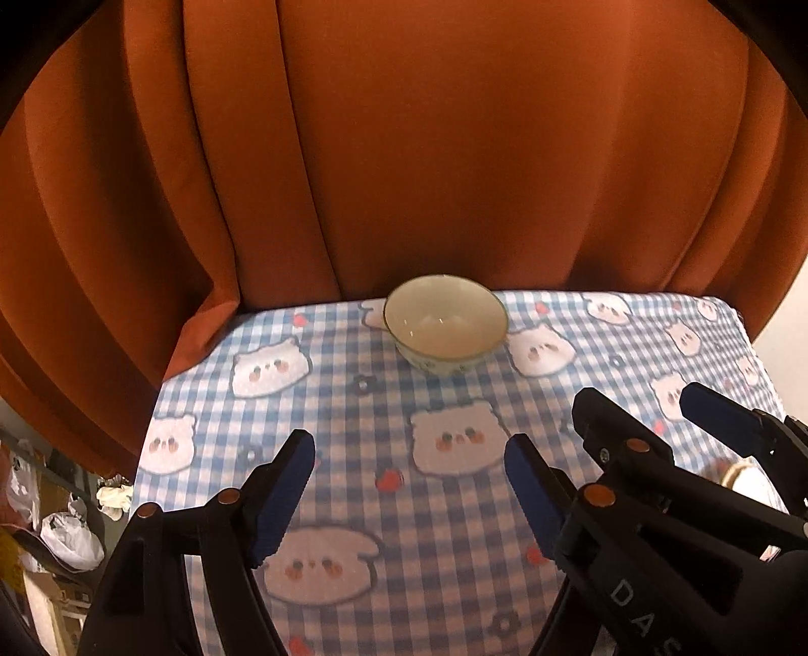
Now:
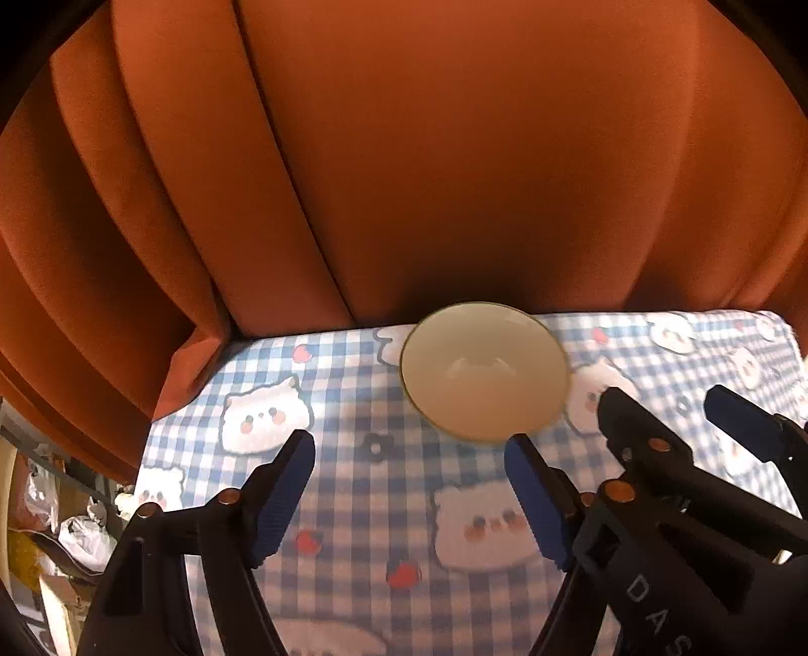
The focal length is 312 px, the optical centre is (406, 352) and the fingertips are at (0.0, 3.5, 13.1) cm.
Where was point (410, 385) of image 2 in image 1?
[393, 329]
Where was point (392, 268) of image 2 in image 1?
[374, 249]
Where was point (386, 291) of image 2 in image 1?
[369, 268]
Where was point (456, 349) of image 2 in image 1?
[426, 306]
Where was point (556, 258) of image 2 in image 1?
[502, 243]
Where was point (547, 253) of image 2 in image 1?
[495, 239]
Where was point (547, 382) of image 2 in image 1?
[491, 328]
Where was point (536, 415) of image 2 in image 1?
[483, 348]
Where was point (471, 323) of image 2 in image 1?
[436, 289]
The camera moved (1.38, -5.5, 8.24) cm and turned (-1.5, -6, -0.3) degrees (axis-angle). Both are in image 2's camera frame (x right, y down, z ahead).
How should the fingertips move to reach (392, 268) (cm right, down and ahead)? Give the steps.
Same point in image 1: (374, 249)
Lens distortion: small
Without the rotation = (374, 249) rotated by (1.5, 6, 0.3) degrees = (407, 240)
Parallax in y = 240 - 268 = -28 px
Pixels from centre = 240 - 352 = -112 px
Depth = (focal length × move down - pixels from centre × move ahead) / parallax = (312 × (-5.5) - (-112) × 8.24) / (-28) = (-1716 - (-922.88)) / (-28) = -793.12 / (-28) = 28.3 cm
Right of the camera ≈ -1.4 cm
Down from the camera ≈ -7.8 cm
From the fingertips = (right, down, depth) - fingertips = (-1.4, -7.8, 28.3) - (0.0, 3.5, 13.1) = (-1.4, -11.3, 15.2) cm
Is that point where the fingertips would close? no
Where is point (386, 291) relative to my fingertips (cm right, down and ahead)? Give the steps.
Same point in image 1: (369, 268)
Lens distortion: too large to triangulate
Depth ≈ 30.3 cm
Right of the camera = (x - centre x) × depth / focal length = (386 - 406) × 30.3 / 312 = -1.9 cm
Down from the camera = (y - centre y) × depth / focal length = (291 - 352) × 30.3 / 312 = -5.9 cm
From the fingertips = (right, down, depth) - fingertips = (-1.9, -5.9, 30.3) - (0.0, 3.5, 13.1) = (-1.9, -9.4, 17.2) cm
Is that point where the fingertips would close? no
